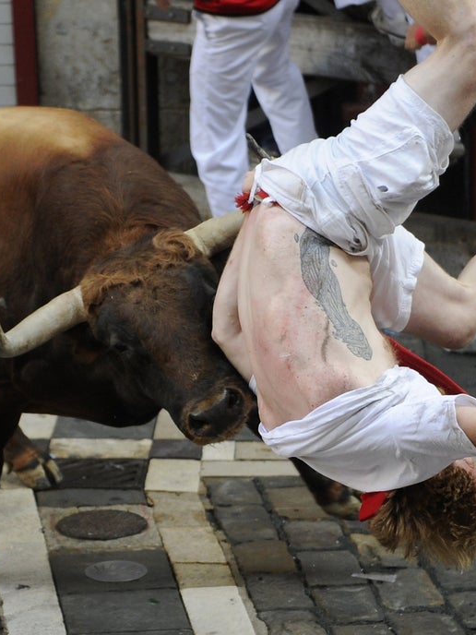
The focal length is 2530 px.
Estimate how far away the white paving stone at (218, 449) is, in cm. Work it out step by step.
Edges: (202, 451), (235, 451)
Real size: about 15.4 cm
Size in pixels = 235 - 202 = 33 px
Distance = focal length * real size / size in pixels = 2530 * 15.4 / 33 = 1180.7 cm
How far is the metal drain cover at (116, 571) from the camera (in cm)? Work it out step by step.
Edges: (84, 571), (147, 571)
Real size: about 24.1 cm
Size in pixels = 147 - 84 = 63 px
Distance = focal length * real size / size in pixels = 2530 * 24.1 / 63 = 967.8 cm
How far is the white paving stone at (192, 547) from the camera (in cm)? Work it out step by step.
Edges: (159, 529), (226, 562)
Real size: about 29.5 cm
Size in pixels = sqrt((226 - 159)^2 + (562 - 529)^2) = 75 px
Distance = focal length * real size / size in pixels = 2530 * 29.5 / 75 = 995.1 cm
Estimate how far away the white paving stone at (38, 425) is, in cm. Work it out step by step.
Edges: (19, 425), (55, 427)
Real size: about 17.8 cm
Size in pixels = sqrt((55 - 19)^2 + (427 - 425)^2) = 36 px
Distance = focal length * real size / size in pixels = 2530 * 17.8 / 36 = 1250.9 cm
